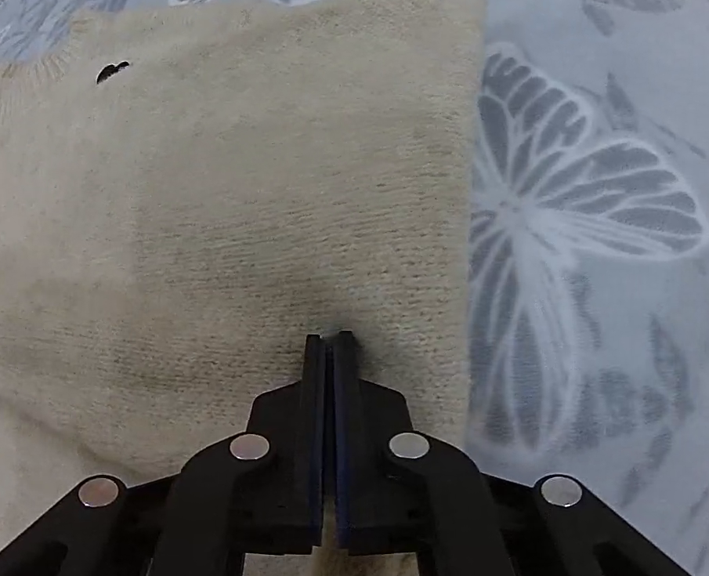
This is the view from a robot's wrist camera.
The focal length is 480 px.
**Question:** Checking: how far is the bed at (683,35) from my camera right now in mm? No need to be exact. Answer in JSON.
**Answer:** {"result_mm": 154}

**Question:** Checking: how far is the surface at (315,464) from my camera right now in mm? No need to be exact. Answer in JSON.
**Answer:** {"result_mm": 79}

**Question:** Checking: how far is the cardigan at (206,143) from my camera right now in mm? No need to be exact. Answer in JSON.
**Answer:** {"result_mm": 152}

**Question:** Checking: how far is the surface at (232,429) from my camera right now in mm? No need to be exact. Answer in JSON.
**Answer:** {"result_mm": 121}

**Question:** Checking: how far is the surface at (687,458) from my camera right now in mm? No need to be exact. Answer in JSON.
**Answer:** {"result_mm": 103}

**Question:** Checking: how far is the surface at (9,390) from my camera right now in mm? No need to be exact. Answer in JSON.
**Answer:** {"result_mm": 139}

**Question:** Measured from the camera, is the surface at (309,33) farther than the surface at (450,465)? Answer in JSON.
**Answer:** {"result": true}

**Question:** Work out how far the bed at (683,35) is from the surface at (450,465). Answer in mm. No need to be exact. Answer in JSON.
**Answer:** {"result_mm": 202}

